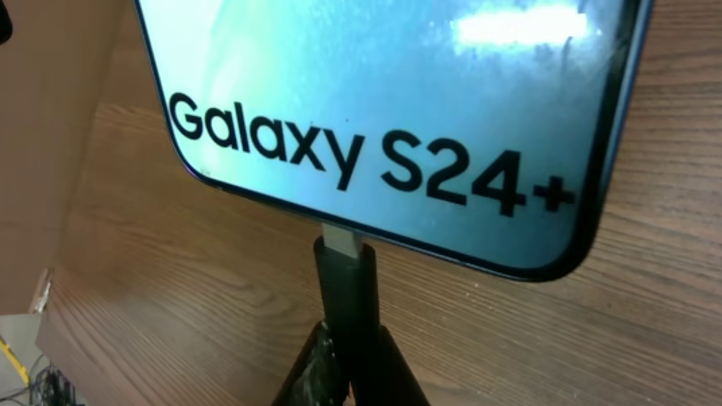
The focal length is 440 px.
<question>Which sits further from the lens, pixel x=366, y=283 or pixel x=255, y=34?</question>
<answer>pixel x=366, y=283</answer>
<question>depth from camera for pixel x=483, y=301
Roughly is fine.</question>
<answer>14 inches</answer>
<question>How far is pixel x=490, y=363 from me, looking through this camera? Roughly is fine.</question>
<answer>13 inches</answer>
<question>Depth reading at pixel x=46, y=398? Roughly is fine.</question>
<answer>97 inches</answer>
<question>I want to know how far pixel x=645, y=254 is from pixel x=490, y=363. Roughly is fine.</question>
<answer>5 inches</answer>
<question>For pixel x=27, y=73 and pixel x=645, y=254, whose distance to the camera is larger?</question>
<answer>pixel x=27, y=73</answer>
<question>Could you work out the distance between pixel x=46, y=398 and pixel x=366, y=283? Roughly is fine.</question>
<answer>123 inches</answer>
